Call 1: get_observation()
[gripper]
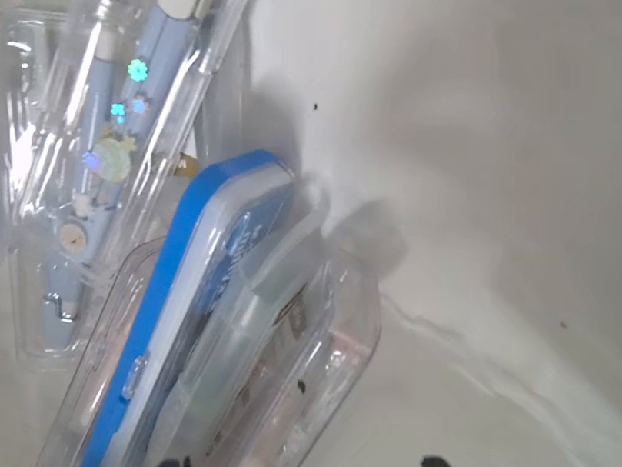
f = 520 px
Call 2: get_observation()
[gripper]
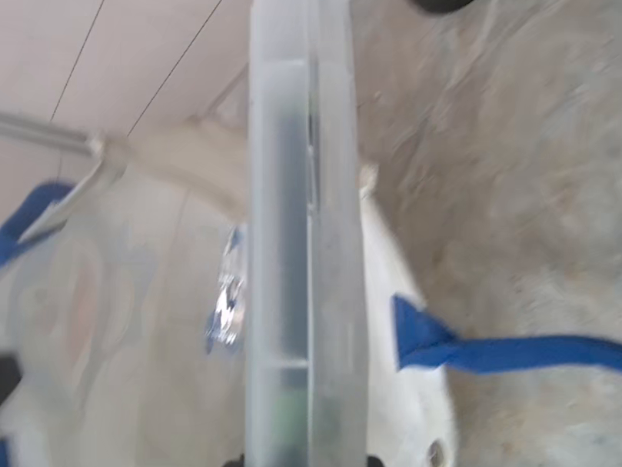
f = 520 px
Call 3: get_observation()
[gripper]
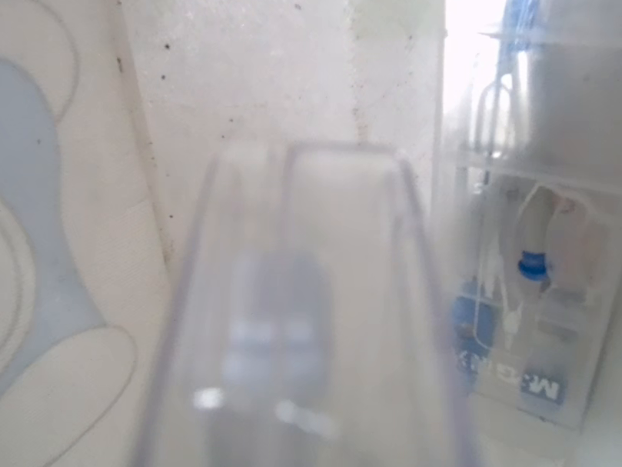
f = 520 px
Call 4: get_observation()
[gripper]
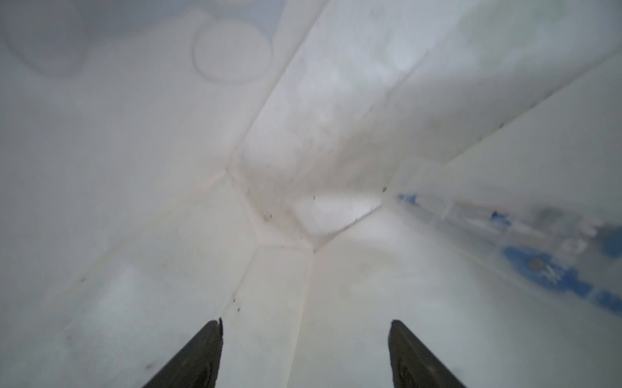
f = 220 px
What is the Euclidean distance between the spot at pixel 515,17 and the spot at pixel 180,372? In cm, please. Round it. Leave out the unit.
27
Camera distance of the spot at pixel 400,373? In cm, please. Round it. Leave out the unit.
8
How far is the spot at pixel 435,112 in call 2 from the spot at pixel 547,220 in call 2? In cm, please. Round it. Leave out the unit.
12
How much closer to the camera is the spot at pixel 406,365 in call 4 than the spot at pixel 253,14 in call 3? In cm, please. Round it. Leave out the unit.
4
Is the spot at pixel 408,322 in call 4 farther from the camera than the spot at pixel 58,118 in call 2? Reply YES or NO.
NO
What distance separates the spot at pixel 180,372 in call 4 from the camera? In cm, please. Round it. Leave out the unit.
7
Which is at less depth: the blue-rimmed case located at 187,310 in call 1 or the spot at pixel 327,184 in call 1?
blue-rimmed case located at 187,310 in call 1
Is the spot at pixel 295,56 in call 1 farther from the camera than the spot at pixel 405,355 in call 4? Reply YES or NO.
YES
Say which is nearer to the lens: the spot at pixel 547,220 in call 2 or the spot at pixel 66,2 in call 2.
spot at pixel 547,220 in call 2
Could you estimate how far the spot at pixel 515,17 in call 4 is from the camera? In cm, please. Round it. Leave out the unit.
16
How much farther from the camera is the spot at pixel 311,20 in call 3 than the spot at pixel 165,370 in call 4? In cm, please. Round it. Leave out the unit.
5
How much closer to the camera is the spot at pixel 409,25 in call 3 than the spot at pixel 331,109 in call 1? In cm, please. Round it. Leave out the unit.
6
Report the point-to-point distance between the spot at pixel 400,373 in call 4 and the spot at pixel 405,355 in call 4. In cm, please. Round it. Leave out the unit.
1
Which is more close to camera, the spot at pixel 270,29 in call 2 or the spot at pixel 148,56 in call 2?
spot at pixel 270,29 in call 2
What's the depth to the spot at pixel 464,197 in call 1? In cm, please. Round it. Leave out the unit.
15
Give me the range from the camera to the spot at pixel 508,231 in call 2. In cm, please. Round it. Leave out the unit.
33
